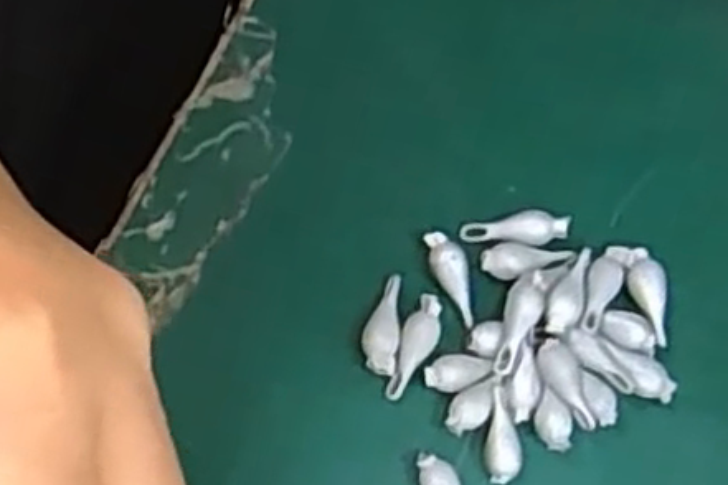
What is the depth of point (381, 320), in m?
0.236
